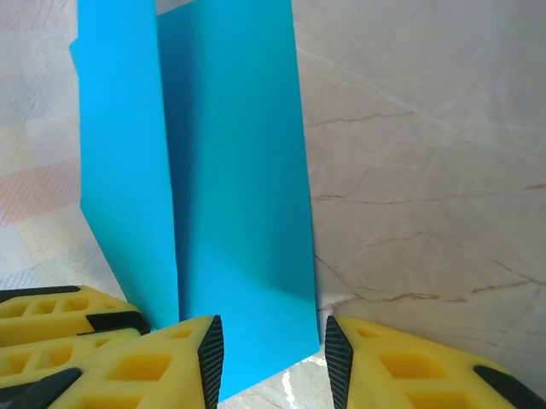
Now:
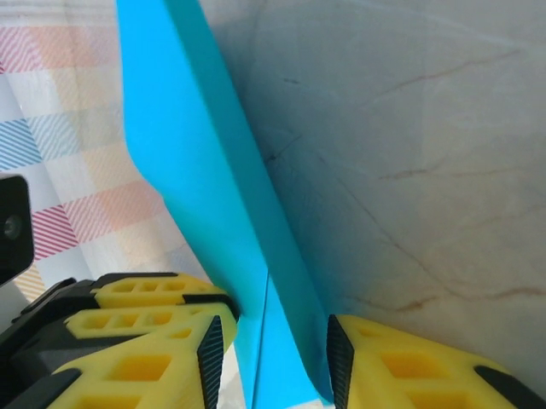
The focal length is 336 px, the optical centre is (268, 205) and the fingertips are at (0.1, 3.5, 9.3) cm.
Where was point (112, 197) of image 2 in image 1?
[12, 184]
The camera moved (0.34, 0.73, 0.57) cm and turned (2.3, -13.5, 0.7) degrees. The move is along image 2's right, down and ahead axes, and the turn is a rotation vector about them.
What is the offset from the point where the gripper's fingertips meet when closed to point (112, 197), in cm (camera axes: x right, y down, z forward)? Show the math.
Match in image 1: (12, 184)
Lens distortion: small
Corrected for the turn = (12, 184) rotated by (-2.3, 13.5, -0.7) degrees = (120, 202)
Disparity in x = 120 - 112 = 8 px, too small to triangulate
Depth ≈ 27.5 cm
Right of the camera = (x - centre x) * depth / focal length = (112 - 268) * 27.5 / 336 = -12.8 cm
Down from the camera = (y - centre y) * depth / focal length = (197 - 205) * 27.5 / 336 = -0.7 cm
From the fingertips = (right, down, depth) - fingertips = (-12.8, -0.7, 27.5) - (0.1, 3.5, 9.3) = (-12.9, -4.2, 18.2) cm
Is that point where the fingertips would close? no
